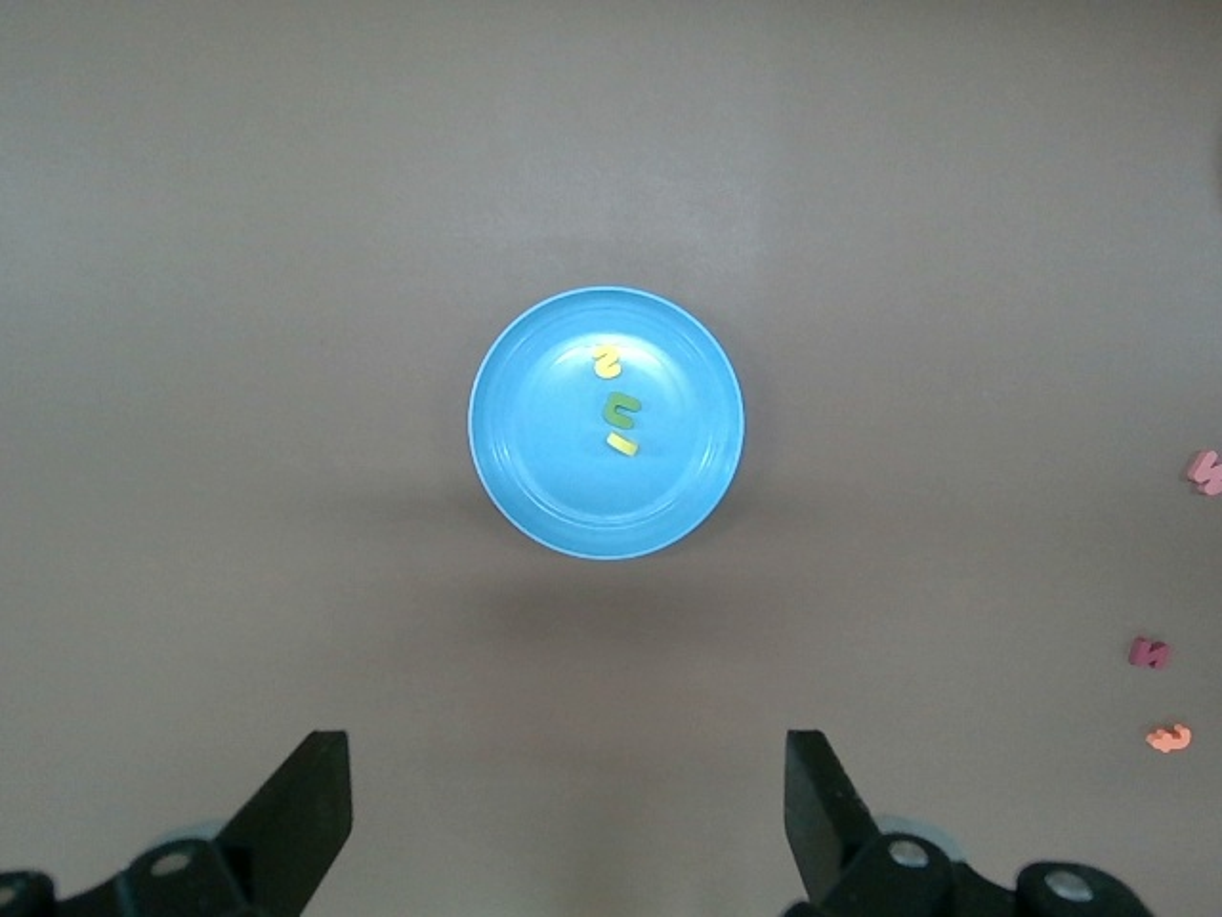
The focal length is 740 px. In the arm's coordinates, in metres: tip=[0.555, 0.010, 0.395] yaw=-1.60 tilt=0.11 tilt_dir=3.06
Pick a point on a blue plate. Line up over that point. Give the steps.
Blue plate: pixel (604, 421)
Going straight down, the gripper lands at: (605, 447)
Error right in the image ≈ -0.001 m
Error up in the image ≈ 0.019 m
Image right, in the arm's axes = (cos(yaw), sin(yaw)) = (cos(-1.60), sin(-1.60)) = (-0.029, -1.000)
Image up, in the arm's axes = (-sin(yaw), cos(yaw)) = (1.000, -0.029)
Move = error right * image right + error up * image up = -0.001 * (-0.029, -1.000) + 0.019 * (1.000, -0.029) = (0.019, 0.000) m
Target = tip + move = (0.555, 0.010) + (0.019, 0.000) = (0.574, 0.010) m
Length of the move = sqrt(0.019^2 + 0.000^2) = 0.019 m
Lined up already (within 0.02 m)? 0.019 < 0.02, so yes
